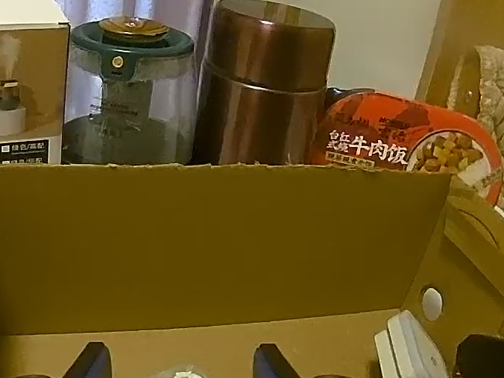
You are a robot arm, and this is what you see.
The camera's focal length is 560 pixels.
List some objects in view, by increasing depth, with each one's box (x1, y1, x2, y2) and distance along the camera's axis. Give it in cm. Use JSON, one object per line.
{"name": "white plastic object", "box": [421, 287, 444, 322], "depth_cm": 39.2}
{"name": "clear plastic container", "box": [63, 17, 198, 165], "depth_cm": 41.3}
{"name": "red instant food package", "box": [310, 92, 502, 204], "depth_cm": 51.4}

